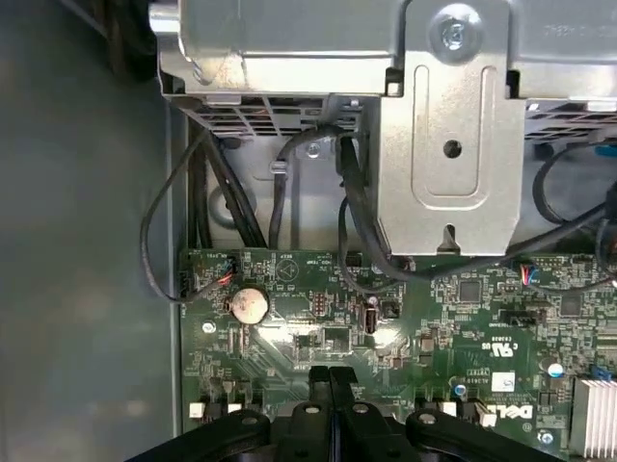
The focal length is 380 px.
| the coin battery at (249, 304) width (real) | 2.0 centimetres. |
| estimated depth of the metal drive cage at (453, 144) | 12.7 centimetres. |
